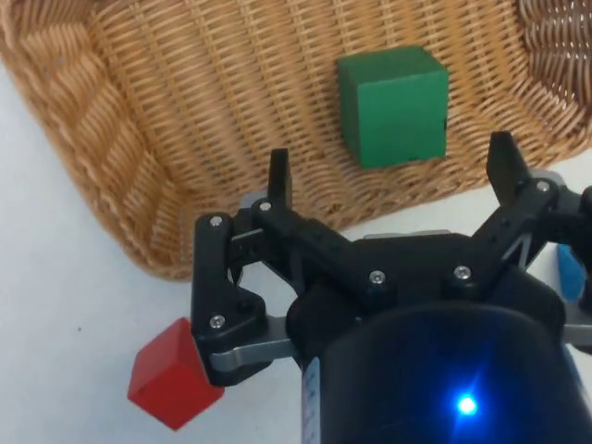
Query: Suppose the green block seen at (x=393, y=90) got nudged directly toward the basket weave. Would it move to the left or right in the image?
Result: left
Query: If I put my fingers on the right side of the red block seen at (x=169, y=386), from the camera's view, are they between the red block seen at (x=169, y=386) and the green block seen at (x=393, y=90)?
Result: yes
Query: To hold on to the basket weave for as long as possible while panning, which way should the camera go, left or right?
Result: left
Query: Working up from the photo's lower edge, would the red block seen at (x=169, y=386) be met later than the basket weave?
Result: no
